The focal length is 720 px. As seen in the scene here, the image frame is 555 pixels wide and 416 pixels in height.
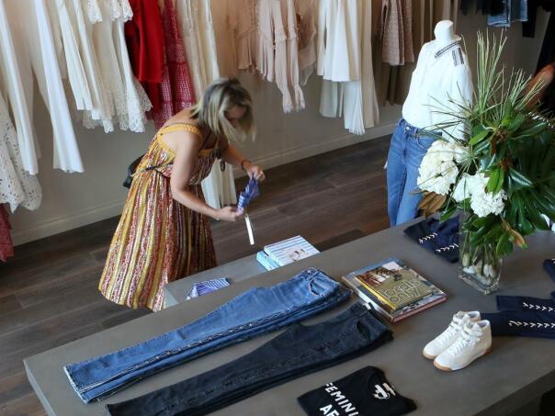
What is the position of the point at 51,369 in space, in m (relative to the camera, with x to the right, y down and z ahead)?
(-0.63, 0.46, 2.10)

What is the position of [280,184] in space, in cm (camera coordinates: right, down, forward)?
(3, -15, 473)

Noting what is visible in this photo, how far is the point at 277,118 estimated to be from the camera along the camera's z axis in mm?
4825

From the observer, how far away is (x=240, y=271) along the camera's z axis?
9.22 ft

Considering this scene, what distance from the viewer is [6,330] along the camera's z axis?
3.50m

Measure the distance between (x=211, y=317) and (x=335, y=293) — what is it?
394 millimetres

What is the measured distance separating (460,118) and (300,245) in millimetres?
937

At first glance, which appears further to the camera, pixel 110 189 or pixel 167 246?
pixel 110 189

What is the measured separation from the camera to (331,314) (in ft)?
7.36

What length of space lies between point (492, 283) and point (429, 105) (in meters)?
0.96

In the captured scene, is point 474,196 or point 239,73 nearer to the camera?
point 474,196

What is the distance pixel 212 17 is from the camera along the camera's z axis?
415 cm

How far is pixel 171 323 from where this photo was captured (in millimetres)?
2274

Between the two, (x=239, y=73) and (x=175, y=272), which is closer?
(x=175, y=272)

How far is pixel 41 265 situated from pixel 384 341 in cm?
244

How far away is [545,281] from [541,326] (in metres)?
0.30

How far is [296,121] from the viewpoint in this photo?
4.92m

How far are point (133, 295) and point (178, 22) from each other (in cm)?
144

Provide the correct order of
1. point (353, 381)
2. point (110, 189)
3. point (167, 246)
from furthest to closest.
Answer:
1. point (110, 189)
2. point (167, 246)
3. point (353, 381)

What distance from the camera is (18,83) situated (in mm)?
3412

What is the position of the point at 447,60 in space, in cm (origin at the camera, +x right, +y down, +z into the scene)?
(70, -61, 290)

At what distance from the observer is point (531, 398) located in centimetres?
197

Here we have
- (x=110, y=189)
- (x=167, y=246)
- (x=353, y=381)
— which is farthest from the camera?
(x=110, y=189)
